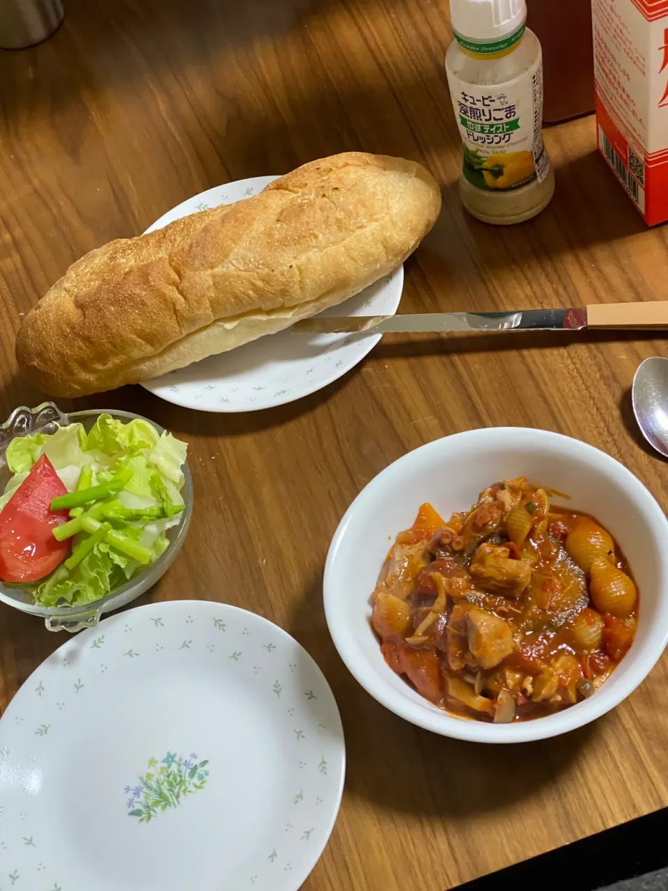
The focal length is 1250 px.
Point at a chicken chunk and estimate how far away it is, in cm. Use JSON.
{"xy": [499, 570], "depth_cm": 61.9}
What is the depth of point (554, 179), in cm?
77.0
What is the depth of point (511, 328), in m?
0.72
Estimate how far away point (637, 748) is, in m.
0.62
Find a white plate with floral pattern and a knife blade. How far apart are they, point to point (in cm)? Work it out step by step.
White plate with floral pattern: pixel (273, 353), depth ≈ 75.8 cm
Knife blade: pixel (445, 321), depth ≈ 73.6 cm
Difference in the image plane ≈ 10.4 cm
Depth difference = 75.8 - 73.6 = 2.2 cm
Total distance = √(difference in the image plane² + depth difference²) = √(10.4² + 2.2²) = 10.6 cm
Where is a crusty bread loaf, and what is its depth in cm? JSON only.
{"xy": [226, 273], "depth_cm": 72.5}
